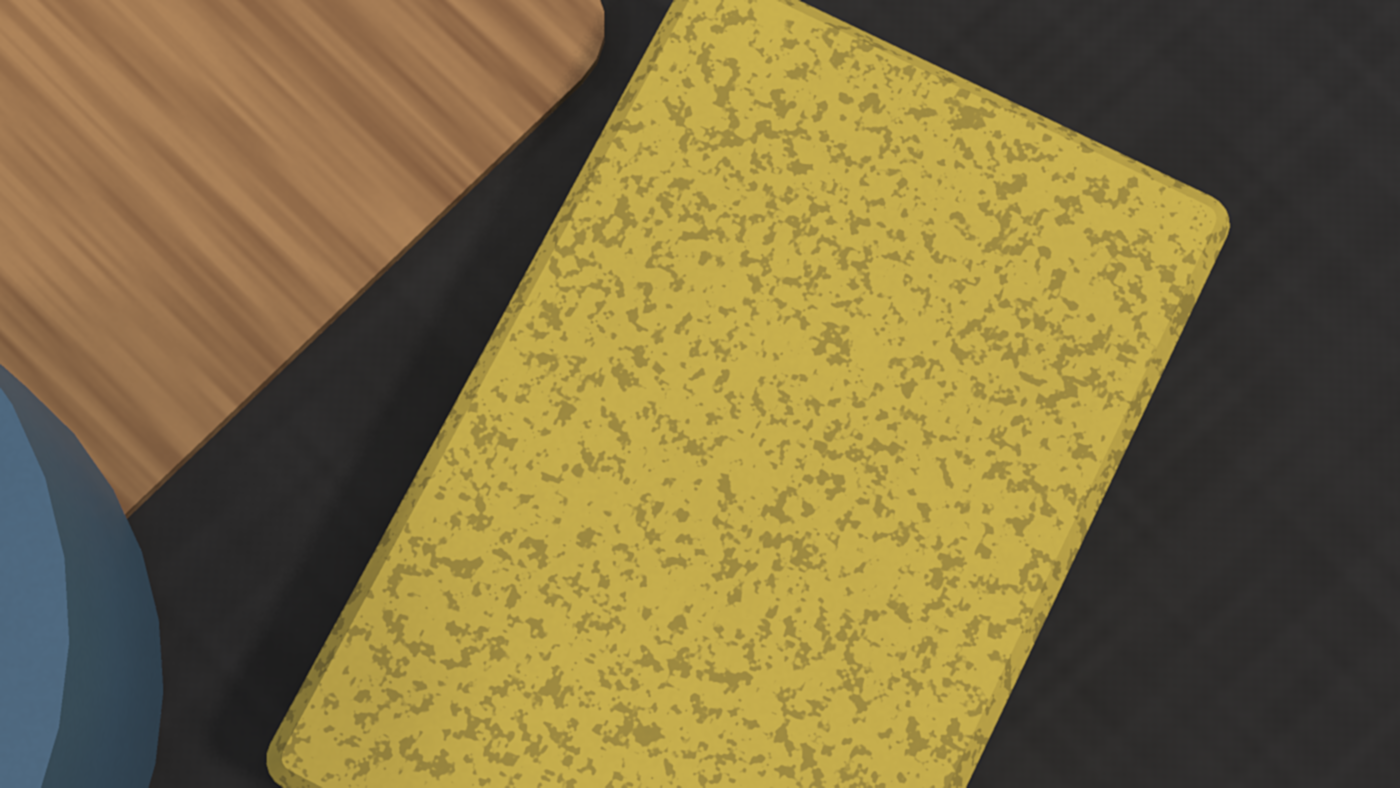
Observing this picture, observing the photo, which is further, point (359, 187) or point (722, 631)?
point (359, 187)

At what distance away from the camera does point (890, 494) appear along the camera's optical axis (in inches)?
10.99

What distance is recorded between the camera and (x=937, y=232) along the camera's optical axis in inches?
11.28

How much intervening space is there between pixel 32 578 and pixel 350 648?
0.038 metres

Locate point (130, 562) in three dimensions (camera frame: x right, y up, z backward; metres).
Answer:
(-0.069, -0.020, -0.292)

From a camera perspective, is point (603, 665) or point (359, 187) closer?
point (603, 665)

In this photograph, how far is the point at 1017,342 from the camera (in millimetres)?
284

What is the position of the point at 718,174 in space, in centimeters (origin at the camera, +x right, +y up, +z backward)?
(0.2, 2.6, -28.8)

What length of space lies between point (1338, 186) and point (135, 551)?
0.532 feet

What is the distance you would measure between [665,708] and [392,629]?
0.032 metres

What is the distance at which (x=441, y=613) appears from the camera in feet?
0.904

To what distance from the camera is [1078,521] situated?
0.916 feet

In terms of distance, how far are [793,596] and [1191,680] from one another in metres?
0.059

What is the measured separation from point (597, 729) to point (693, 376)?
0.043m

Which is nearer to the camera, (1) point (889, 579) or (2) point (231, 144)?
(1) point (889, 579)

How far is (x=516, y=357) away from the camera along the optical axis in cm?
28.2

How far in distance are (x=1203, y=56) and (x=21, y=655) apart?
17.1cm

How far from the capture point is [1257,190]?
1.041ft

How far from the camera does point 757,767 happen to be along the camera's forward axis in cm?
27.2

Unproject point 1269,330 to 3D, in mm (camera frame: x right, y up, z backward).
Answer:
(74, 8, -313)

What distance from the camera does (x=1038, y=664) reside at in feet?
0.993
